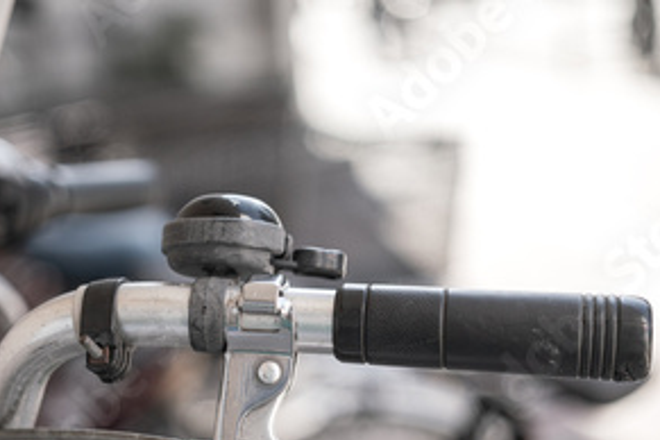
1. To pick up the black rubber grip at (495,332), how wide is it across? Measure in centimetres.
2.7 cm
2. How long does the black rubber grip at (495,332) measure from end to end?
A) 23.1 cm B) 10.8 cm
B
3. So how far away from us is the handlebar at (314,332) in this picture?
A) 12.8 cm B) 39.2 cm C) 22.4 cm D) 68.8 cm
D
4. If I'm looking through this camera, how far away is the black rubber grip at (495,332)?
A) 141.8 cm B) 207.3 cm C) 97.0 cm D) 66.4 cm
D
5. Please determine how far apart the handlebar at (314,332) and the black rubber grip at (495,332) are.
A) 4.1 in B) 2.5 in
B
